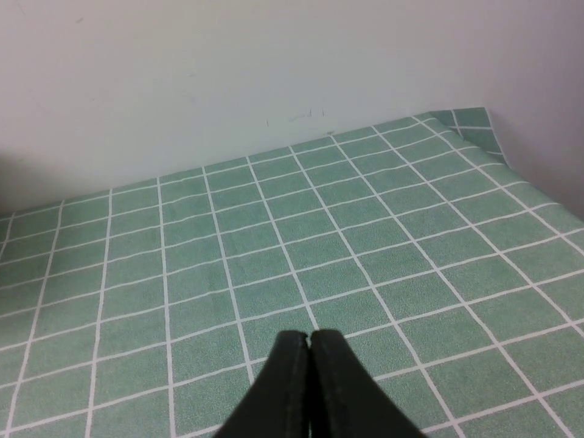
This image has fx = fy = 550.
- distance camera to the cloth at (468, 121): 618 mm
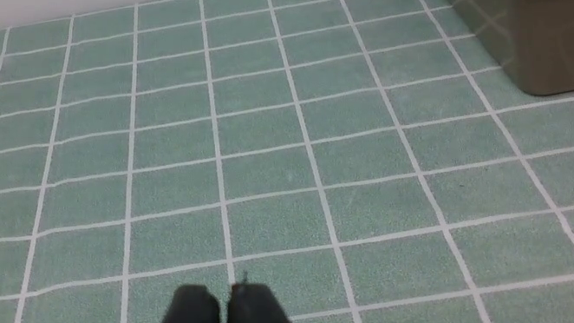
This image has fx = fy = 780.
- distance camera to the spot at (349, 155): 398 mm
